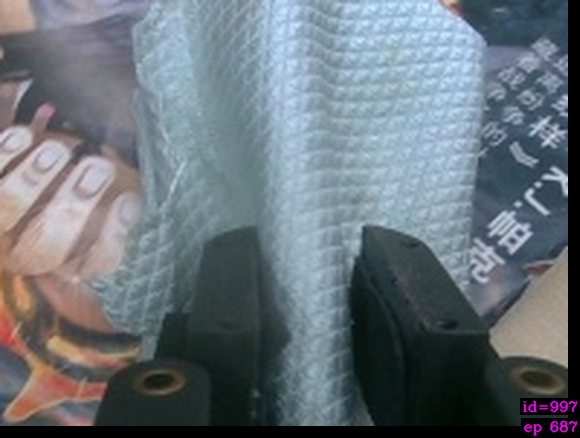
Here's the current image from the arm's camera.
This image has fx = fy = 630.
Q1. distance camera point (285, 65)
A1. 9.4 centimeters

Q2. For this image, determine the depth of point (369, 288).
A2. 8.2 centimeters

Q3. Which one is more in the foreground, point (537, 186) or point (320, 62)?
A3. Point (320, 62)

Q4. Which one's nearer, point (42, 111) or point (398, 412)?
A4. Point (398, 412)

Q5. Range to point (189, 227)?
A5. 9.6 centimeters

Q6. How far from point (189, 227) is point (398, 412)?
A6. 4.2 centimeters

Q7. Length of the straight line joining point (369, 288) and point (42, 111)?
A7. 7.7 centimeters

